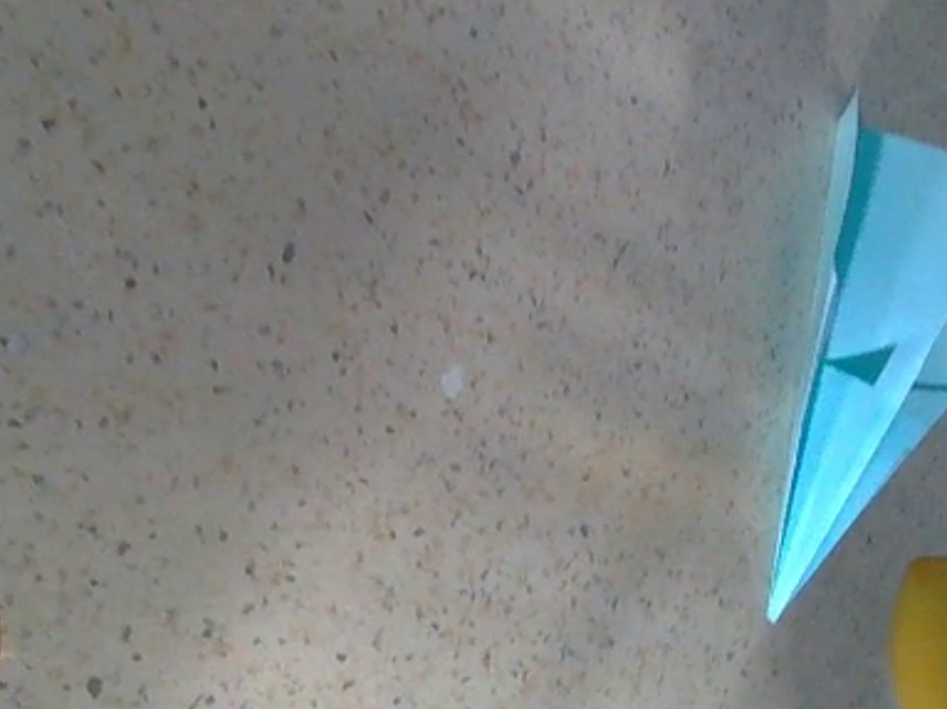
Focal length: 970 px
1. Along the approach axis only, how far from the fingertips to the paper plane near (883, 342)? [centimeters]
26.1
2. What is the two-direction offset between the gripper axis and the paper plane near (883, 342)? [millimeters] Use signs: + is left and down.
-177, 133
